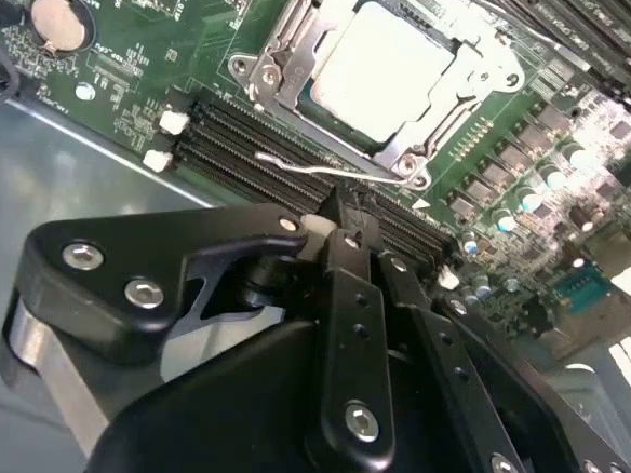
Q: I'd like to know the distance between the coin battery at pixel 56,21 and the grey metal cpu cover at pixel 280,45. Use inches. A rough figure will do.
A: 3 inches
Q: I'd like to know the distance between the pale square cpu at pixel 381,71 and the point at 251,307. Use inches. A rough figure will do.
A: 4 inches
Q: I'd like to know the distance between the point at 244,267 and the point at 402,86. Use inches. A rough figure will do.
A: 4 inches
Q: I'd like to know the distance between the point at 551,337 and the point at 574,229. Use inches. A rough figure will do.
A: 2 inches
Q: I'd like to know the distance between the point at 78,239 and the point at 568,174. Use inches. A rough figure will do.
A: 8 inches
Q: What depth would a depth sensor at the camera report for the point at 244,267? Use inches. A rough figure will do.
A: 4 inches
